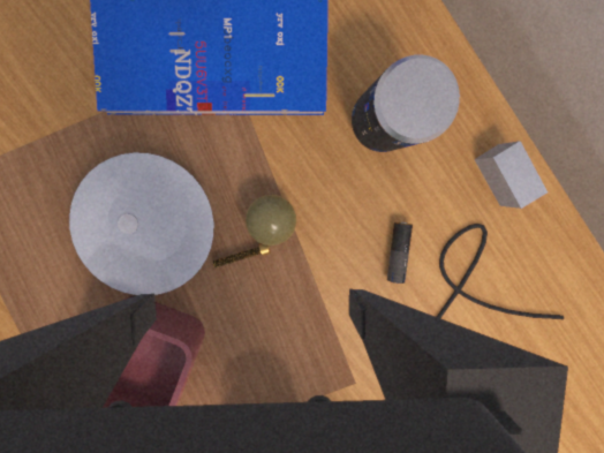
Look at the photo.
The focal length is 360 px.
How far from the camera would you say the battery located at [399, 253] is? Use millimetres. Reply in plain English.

The z-distance from the camera to the battery located at [399, 253] is 425 millimetres.

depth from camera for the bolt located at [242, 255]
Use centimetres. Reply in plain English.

The depth of the bolt located at [242, 255] is 42.2 centimetres.

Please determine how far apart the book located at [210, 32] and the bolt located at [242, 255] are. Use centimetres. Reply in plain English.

Between the book located at [210, 32] and the bolt located at [242, 255], the distance is 24.4 centimetres.

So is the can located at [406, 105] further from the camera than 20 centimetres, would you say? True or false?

true

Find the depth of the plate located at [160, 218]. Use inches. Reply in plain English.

Seen from the camera, the plate located at [160, 218] lies at a depth of 16.5 inches.

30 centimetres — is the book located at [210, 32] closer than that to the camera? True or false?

false

